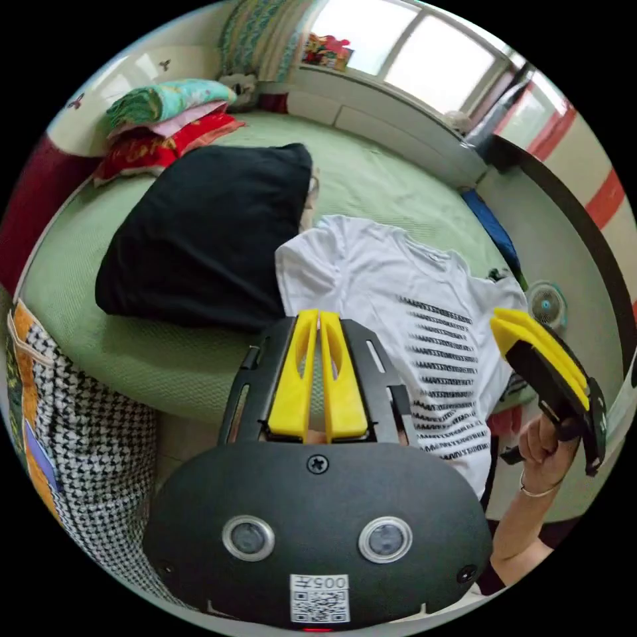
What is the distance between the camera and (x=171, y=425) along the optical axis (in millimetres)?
430

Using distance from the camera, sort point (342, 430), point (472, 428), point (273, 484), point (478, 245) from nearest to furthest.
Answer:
point (273, 484) < point (342, 430) < point (472, 428) < point (478, 245)

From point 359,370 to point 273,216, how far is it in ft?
0.729

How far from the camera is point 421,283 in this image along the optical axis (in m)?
0.341

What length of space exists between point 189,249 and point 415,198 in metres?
0.722

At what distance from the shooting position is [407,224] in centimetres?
41.7

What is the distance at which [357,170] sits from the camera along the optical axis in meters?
0.487

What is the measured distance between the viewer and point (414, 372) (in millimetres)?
258

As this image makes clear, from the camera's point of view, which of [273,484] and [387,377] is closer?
[273,484]

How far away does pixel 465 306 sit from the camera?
35.8cm

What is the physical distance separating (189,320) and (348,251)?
259 millimetres

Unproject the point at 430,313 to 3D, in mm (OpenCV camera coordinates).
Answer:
(211, -18, 322)

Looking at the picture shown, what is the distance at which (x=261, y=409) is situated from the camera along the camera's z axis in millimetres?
66

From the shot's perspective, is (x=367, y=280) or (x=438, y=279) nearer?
(x=367, y=280)

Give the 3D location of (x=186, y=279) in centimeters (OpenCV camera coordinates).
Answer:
(-14.1, -4.6, 16.2)

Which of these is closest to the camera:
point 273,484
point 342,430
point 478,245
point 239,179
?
point 273,484

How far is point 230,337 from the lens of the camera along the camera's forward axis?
213mm

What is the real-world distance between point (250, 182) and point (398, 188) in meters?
0.573

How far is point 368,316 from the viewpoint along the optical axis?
266 mm

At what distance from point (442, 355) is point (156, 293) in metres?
0.419

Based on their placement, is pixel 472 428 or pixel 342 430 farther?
pixel 472 428

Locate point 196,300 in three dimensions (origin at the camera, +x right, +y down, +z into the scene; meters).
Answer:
(-0.128, -0.023, 0.166)

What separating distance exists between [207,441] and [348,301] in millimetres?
605
